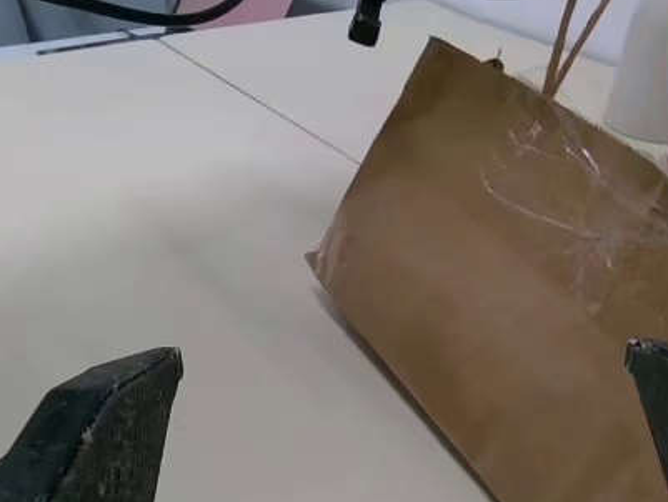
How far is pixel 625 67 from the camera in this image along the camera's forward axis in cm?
57.0

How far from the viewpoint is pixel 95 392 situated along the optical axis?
77 mm

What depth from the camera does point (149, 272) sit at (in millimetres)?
358

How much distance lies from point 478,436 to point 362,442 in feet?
0.154

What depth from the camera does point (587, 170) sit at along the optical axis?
0.236 metres

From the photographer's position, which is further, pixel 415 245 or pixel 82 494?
pixel 415 245

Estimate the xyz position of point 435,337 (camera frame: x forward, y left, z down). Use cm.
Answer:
(27.3, -4.3, 3.7)

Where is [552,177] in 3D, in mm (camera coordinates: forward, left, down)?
(246, -81, -27)

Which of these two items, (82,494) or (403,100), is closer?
(82,494)

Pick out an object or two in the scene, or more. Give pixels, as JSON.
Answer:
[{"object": "bag", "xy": [597, 357]}]

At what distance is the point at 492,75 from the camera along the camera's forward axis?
0.276m

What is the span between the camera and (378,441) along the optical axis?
0.865 ft

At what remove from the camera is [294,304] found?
33.9cm

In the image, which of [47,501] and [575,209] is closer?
[47,501]

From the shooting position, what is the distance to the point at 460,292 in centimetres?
26.7

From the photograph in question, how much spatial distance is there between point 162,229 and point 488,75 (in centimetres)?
21.3

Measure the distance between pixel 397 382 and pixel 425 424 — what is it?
0.027 metres

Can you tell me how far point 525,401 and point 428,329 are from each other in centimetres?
5.4
